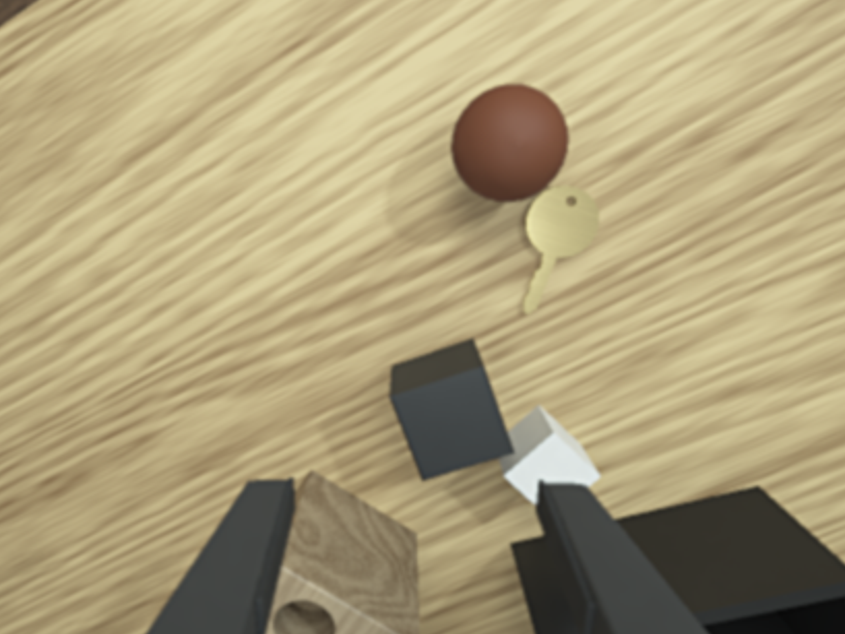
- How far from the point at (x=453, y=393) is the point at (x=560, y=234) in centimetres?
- approx. 7.6 centimeters
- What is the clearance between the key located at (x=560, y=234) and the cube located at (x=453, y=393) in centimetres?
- approx. 2.3 centimeters
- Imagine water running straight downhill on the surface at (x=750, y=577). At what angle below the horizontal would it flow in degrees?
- approx. 90 degrees
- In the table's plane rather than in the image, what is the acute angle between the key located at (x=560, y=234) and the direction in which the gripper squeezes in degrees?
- approx. 88 degrees
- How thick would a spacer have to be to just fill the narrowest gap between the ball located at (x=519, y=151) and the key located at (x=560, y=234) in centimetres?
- approx. 1.0 centimeters
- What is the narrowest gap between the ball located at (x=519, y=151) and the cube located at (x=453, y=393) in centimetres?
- approx. 5.6 centimeters
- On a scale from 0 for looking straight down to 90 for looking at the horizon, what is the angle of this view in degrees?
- approx. 15 degrees
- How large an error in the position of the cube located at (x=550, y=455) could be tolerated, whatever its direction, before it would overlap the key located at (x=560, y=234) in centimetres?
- approx. 4.1 centimeters
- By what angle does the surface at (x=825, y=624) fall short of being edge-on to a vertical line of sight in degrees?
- approx. 0 degrees
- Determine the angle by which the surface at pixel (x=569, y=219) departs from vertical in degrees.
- approx. 90 degrees
